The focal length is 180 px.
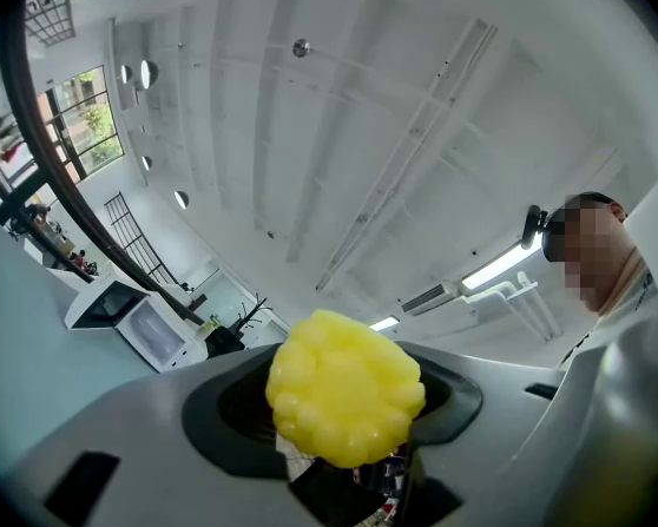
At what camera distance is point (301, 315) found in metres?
4.57

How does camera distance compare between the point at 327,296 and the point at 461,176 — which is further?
the point at 327,296

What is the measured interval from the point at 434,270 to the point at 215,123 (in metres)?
5.20

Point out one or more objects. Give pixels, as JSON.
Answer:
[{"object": "corn", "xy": [344, 388]}]

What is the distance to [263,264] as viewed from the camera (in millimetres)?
4902

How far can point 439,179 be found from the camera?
5.738ft

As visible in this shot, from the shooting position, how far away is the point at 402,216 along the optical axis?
2330 millimetres

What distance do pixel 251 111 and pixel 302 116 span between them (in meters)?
1.16

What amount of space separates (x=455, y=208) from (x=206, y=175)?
19.302ft

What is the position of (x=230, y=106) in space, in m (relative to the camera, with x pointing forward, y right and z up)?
(2.522, -1.946, 3.056)

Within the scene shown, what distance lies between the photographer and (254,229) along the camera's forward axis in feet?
17.19

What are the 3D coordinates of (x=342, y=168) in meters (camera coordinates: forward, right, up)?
(2.413, 0.197, 1.404)

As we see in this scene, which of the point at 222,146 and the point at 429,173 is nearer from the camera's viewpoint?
the point at 429,173

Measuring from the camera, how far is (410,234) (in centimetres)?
242.0

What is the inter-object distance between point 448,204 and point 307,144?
2.23 metres

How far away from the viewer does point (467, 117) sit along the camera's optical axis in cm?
113.7

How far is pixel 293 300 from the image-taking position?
185.08 inches

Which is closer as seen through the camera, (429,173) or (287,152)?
(429,173)
